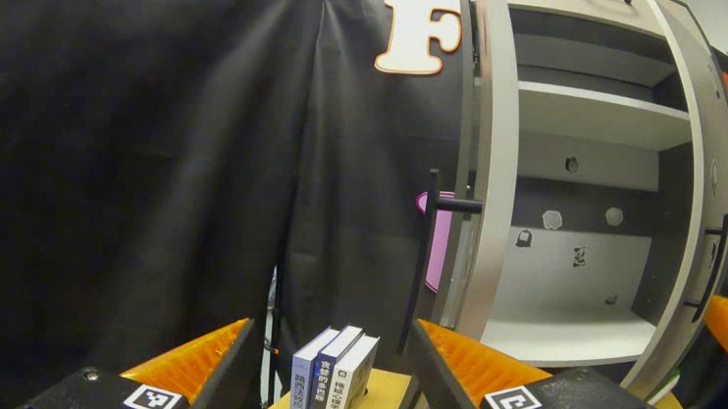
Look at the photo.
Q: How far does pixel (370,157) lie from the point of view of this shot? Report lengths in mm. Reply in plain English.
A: Looking through the camera, pixel (370,157) is about 769 millimetres away.
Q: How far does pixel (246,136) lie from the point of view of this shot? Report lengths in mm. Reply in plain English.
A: Looking through the camera, pixel (246,136) is about 587 millimetres away.
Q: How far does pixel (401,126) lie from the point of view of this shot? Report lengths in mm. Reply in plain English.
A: Looking through the camera, pixel (401,126) is about 742 millimetres away.
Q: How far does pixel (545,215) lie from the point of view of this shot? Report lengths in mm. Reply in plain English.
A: Looking through the camera, pixel (545,215) is about 592 millimetres away.
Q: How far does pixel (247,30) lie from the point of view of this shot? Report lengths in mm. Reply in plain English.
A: Looking through the camera, pixel (247,30) is about 526 millimetres away.
